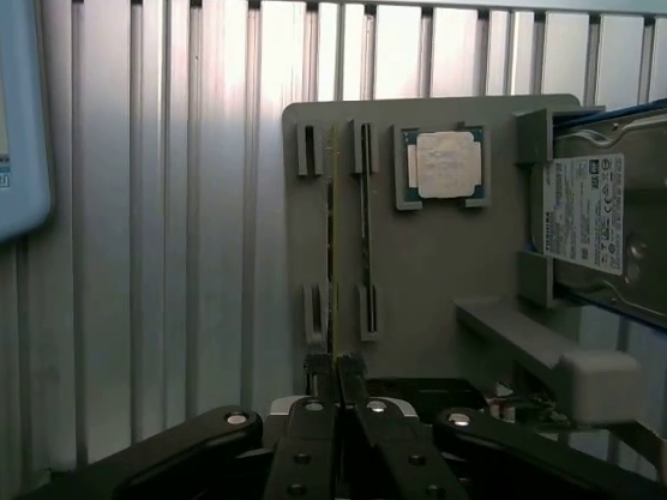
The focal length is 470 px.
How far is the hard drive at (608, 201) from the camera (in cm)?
25.2
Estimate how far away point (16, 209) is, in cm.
29.1
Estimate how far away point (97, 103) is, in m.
0.322
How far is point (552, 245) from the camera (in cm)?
29.6
